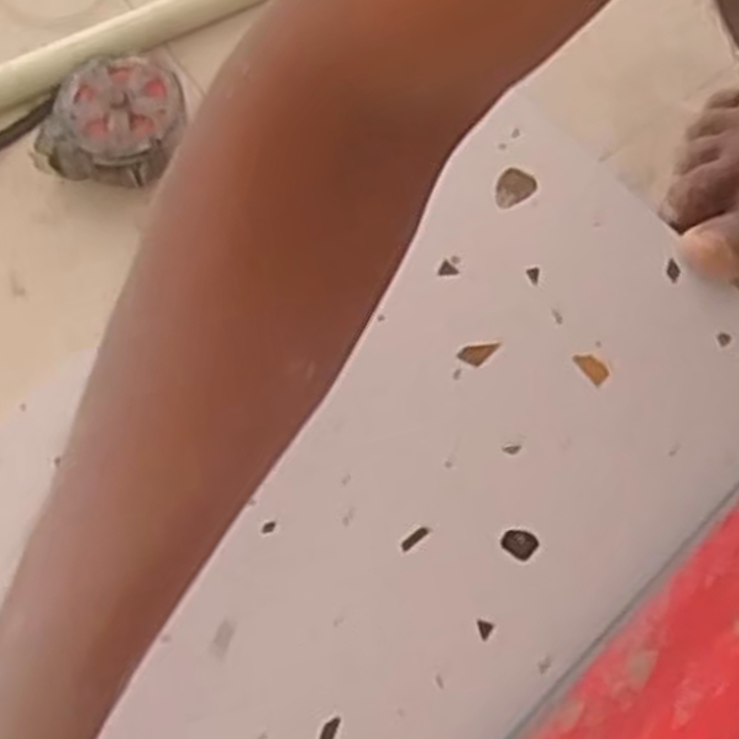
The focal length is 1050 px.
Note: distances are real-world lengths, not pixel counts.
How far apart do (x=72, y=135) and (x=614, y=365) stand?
28.7cm

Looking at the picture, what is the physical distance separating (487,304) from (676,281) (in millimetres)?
99

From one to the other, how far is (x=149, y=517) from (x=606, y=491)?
0.789ft

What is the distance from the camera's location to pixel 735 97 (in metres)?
0.554

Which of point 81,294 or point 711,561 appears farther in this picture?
point 81,294

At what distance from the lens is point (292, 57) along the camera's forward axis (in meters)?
0.297

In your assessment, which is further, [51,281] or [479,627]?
[51,281]

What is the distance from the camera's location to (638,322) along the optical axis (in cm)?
52.4

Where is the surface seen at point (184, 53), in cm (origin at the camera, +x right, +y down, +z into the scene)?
(-10.2, -17.4, 56.0)

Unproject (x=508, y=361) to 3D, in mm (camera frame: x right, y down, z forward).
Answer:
(66, -5, 511)

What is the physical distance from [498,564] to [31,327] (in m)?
0.243

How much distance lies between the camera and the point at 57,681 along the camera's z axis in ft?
1.051

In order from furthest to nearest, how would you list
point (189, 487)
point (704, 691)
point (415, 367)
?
point (415, 367) > point (704, 691) > point (189, 487)

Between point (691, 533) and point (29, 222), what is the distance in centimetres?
34.6

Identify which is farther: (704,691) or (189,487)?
(704,691)

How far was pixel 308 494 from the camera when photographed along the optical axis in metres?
0.479

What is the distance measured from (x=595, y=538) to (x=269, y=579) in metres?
0.144

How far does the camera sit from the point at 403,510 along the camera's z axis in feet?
1.583

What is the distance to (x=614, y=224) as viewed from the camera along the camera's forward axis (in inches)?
21.39

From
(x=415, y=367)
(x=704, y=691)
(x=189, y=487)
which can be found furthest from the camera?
(x=415, y=367)

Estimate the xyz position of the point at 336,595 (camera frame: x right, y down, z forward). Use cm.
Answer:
(-1.4, 9.3, 47.0)

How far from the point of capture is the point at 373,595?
1.546ft

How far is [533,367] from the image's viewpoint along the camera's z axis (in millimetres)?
511
